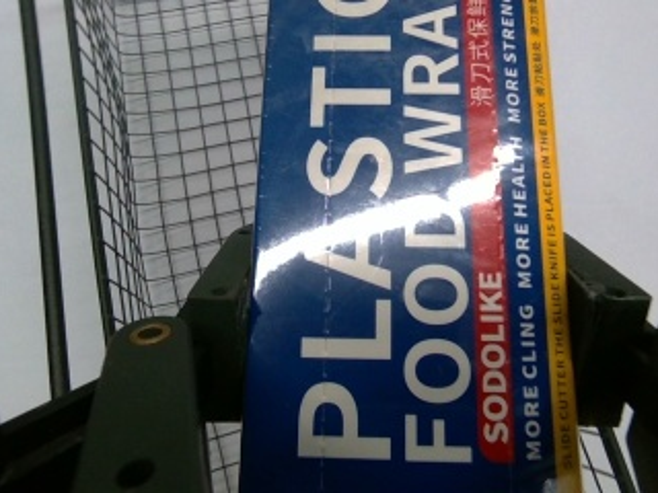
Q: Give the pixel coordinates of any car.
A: No car in view
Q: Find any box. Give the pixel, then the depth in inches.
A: (406,268), 3.0 inches
